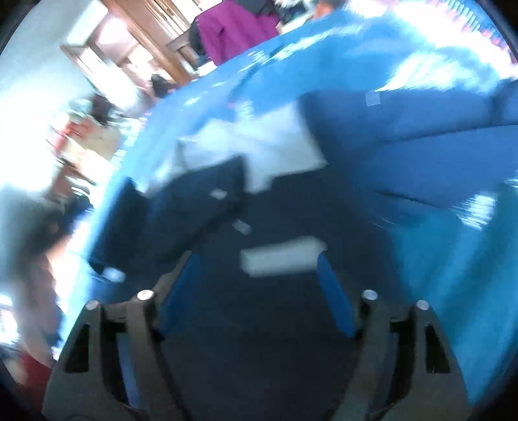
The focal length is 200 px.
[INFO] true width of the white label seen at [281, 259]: 2.9 centimetres
